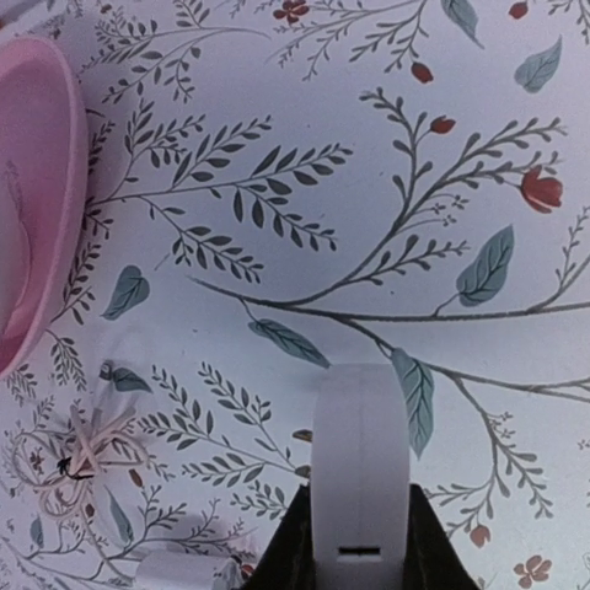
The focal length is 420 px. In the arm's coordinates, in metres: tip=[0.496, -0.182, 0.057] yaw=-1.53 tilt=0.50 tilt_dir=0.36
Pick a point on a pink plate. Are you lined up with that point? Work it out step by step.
Pink plate: at (26, 111)
Where the gripper would land: (359, 501)
Error right in the picture ≈ -0.203 m
Error up in the picture ≈ 0.157 m
Picture right, in the arm's axes = (cos(yaw), sin(yaw)) = (cos(-1.53), sin(-1.53)) = (0.041, -0.999)
Picture up, in the arm's axes = (-sin(yaw), cos(yaw)) = (0.999, 0.041)
Move = error right * picture right + error up * picture up = -0.203 * (0.041, -0.999) + 0.157 * (0.999, 0.041) = (0.149, 0.209) m
New position = tip + move = (0.496, -0.182) + (0.149, 0.209) = (0.645, 0.027) m
Distance to move = sqrt(0.149^2 + 0.209^2) = 0.257 m
Lined up (within 0.02 m)? 0.257 >= 0.02, so no
